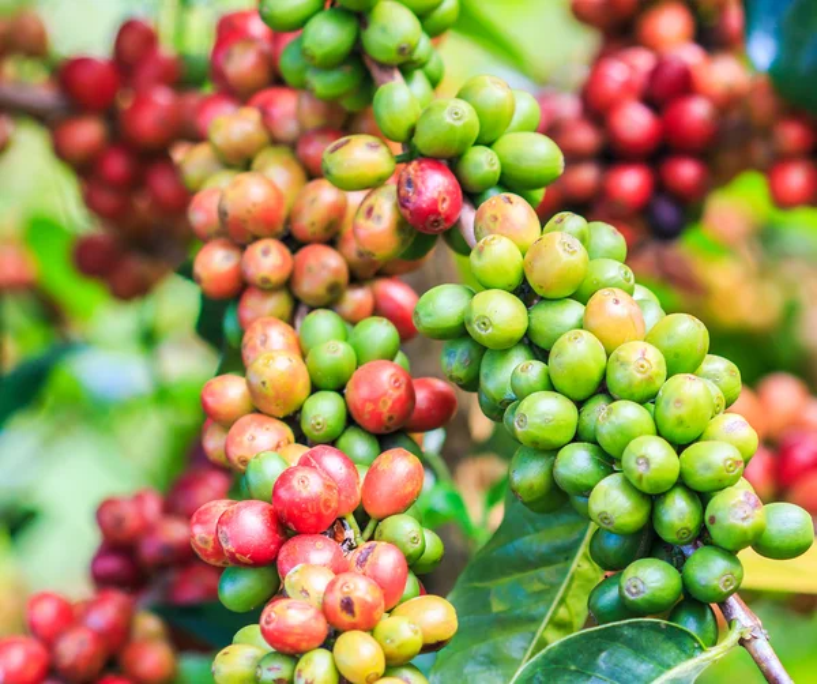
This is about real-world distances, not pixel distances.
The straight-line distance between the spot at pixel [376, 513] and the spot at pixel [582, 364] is 5 cm.
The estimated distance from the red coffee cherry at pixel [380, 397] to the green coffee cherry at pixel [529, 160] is 7 cm.
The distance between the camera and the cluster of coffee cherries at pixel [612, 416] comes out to 29 cm.
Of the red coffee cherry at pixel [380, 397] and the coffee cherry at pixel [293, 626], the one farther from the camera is the red coffee cherry.
